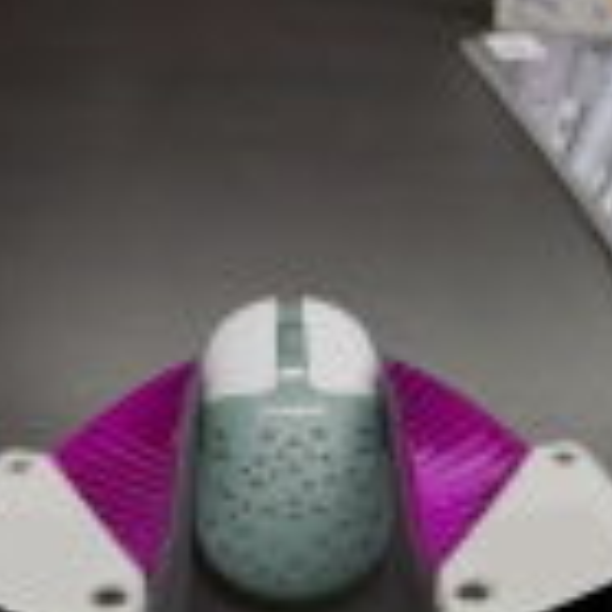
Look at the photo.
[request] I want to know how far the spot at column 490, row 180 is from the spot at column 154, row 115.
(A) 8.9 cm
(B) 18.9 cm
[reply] (B)
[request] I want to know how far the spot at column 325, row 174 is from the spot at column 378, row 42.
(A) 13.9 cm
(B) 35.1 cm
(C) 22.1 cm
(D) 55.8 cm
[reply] (A)
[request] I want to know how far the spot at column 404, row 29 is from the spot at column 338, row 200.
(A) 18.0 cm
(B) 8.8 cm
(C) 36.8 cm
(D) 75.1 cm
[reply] (A)
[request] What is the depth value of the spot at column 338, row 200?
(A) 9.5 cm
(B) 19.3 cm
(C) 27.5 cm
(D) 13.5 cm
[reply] (C)
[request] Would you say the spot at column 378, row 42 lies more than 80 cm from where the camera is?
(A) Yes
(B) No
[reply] (B)
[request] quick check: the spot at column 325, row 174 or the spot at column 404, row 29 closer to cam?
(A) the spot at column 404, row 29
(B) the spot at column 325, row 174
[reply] (B)
